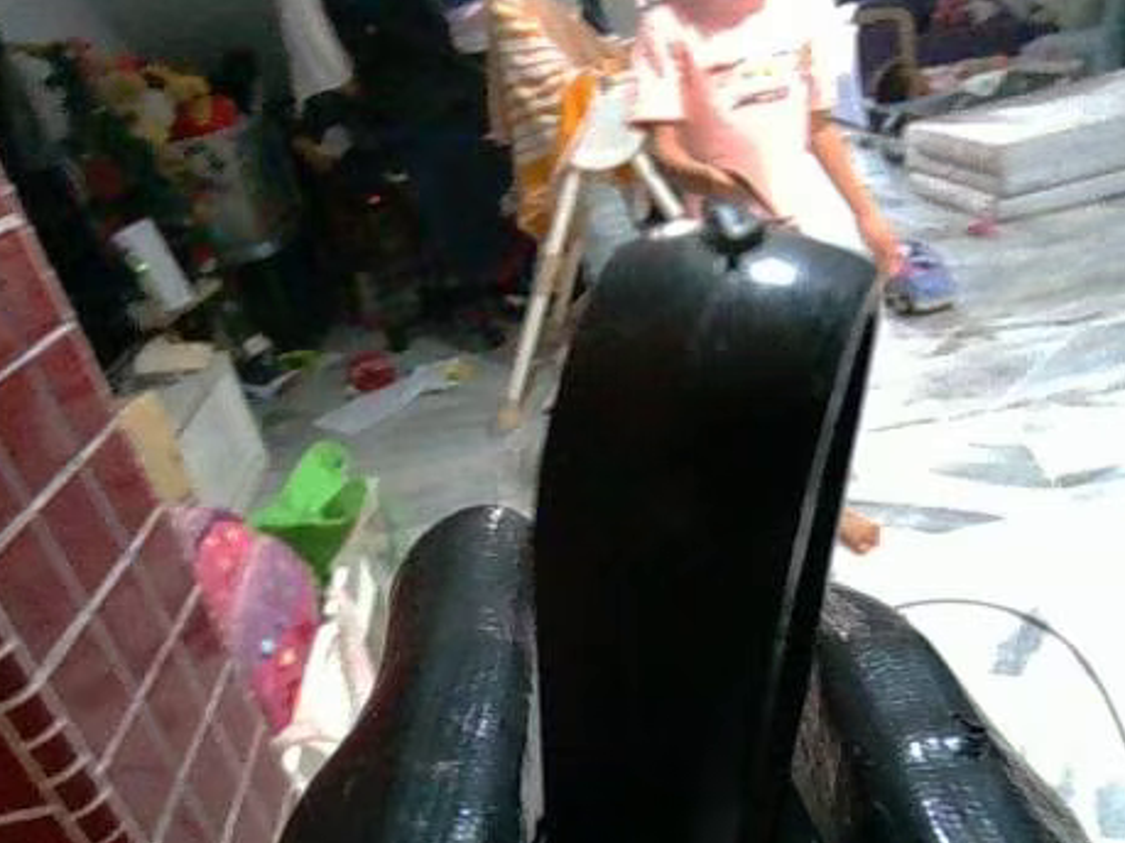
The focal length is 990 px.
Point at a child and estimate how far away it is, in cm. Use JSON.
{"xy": [736, 74], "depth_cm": 124.4}
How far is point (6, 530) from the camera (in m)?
0.381
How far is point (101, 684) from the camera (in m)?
0.426
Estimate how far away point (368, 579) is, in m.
1.038
